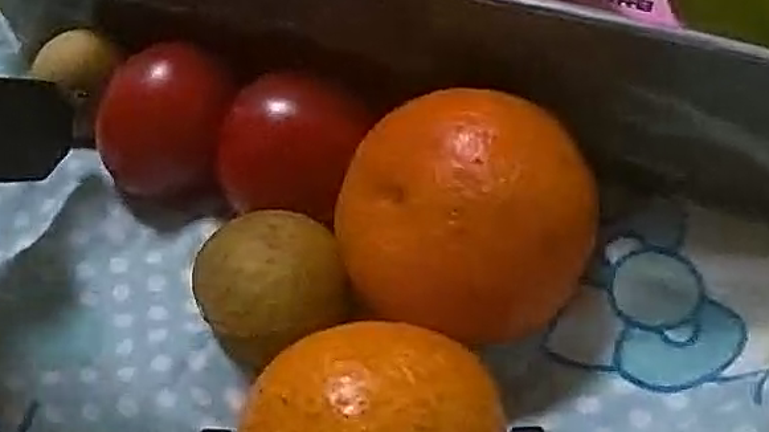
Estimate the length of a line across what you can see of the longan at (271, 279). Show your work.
Real size ≈ 2.5 cm
Opposite edges: (202, 319), (337, 243)
Apparent size = √((337 − 202)² + (319 − 243)²) = 155 px
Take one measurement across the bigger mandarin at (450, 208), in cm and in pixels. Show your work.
Real size ≈ 3.9 cm
Opposite edges: (345, 175), (594, 255)
Apparent size = √((594 − 345)² + (255 − 175)²) = 262 px
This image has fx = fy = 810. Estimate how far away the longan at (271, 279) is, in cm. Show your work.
Distance = focal length × real size ÷ apparent size = 810 × 2.5 ÷ 155 = 13.1 cm
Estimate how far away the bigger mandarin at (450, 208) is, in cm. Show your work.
Distance = focal length × real size ÷ apparent size = 810 × 3.9 ÷ 262 = 12.1 cm
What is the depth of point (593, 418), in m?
0.119
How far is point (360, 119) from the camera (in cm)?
13.7
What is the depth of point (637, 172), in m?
0.130
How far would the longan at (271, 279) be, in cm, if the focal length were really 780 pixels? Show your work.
Distance = focal length × real size ÷ apparent size = 780 × 2.5 ÷ 155 = 12.6 cm
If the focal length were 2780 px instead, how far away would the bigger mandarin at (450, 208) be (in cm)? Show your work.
Distance = focal length × real size ÷ apparent size = 2780 × 3.9 ÷ 262 = 41.4 cm
